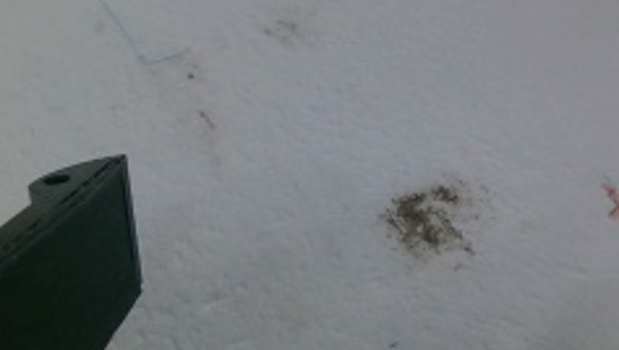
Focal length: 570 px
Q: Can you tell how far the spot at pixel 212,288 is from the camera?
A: ~13 centimetres
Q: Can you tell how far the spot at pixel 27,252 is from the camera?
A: ~7 centimetres
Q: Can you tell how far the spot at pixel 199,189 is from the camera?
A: ~14 centimetres
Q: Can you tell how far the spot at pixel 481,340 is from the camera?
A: ~13 centimetres
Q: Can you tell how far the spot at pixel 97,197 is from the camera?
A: ~8 centimetres
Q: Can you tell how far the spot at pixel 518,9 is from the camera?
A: ~19 centimetres
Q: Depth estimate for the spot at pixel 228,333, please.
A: ~13 centimetres
